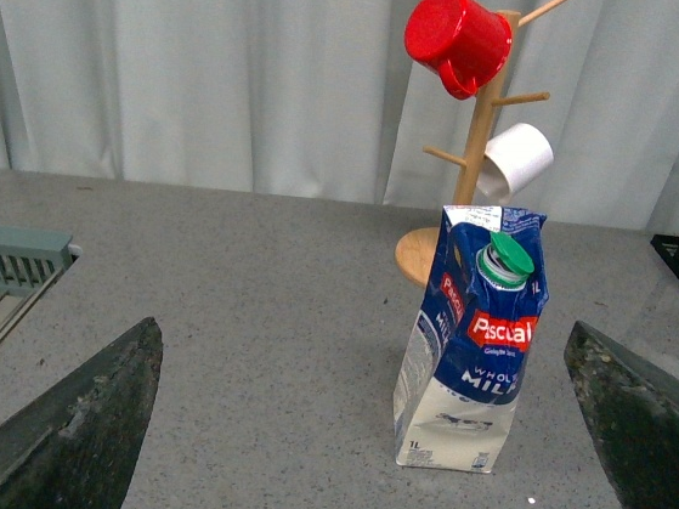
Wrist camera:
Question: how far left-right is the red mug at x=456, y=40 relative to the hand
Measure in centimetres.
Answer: Approximately 10.5 cm to the right.

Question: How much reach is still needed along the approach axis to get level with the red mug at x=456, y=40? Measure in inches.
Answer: Approx. 13.7 in.

